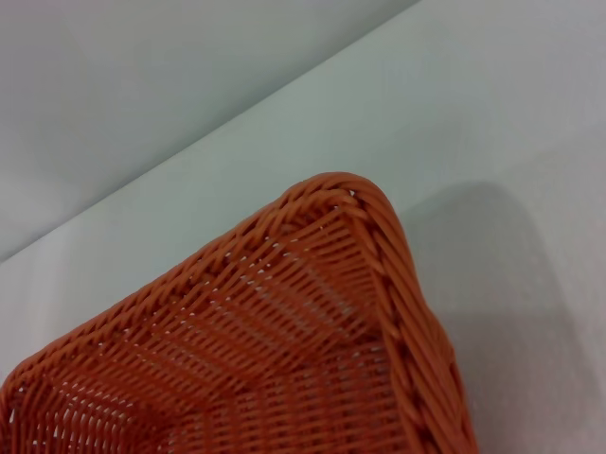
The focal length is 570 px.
Need depth of the point at (576, 229) from the camera. Tell me briefly. 25.5 cm.
Between the point at (15, 252) and the basket at (327, 313), what's closest to the camera? Tell me briefly. That would be the basket at (327, 313).
What's the z-distance of the point at (65, 127) from the camera? Tell me briefly. It's 51.1 cm away.
In this image, which is closer: the point at (263, 335) or the point at (144, 39)? Tell me briefly. The point at (263, 335) is the nearer one.
I'm wondering how far the point at (65, 127) is from the basket at (327, 313). Tell me briefly. I get 34.6 cm.
10 cm — is the point at (436, 291) closer than that to the camera? no
